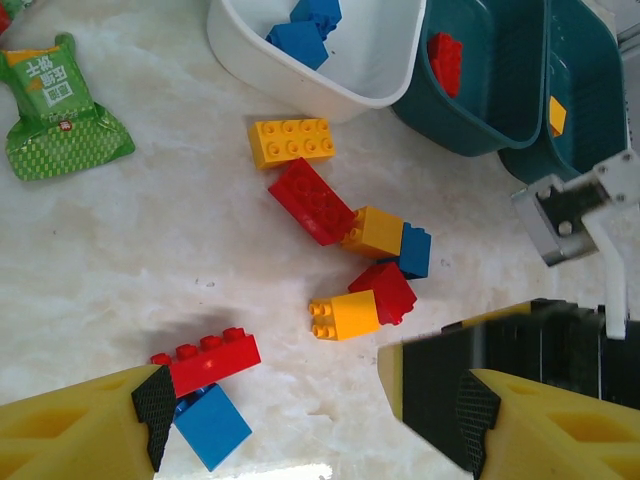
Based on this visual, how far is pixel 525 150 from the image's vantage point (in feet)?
1.398

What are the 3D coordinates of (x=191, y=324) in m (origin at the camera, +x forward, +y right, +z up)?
(0.264, -0.082, -0.055)

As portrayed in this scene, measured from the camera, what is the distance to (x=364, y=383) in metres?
0.321

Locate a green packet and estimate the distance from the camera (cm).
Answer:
[60,105], 22.9 cm

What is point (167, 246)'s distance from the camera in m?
0.265

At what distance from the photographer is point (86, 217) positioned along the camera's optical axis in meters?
0.243

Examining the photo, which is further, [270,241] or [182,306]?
[270,241]

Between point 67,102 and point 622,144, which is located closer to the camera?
point 67,102

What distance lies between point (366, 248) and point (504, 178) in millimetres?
243

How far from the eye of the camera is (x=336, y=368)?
0.311 m

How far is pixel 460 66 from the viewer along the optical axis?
1.358ft

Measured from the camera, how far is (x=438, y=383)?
0.533 feet

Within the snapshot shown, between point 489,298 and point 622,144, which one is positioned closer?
point 489,298

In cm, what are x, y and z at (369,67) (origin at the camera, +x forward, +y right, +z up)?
(36.2, 5.2, 16.2)

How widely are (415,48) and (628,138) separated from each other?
352 millimetres

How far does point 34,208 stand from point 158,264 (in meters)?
0.078

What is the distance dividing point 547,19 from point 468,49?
0.084 metres

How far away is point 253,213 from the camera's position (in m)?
0.299
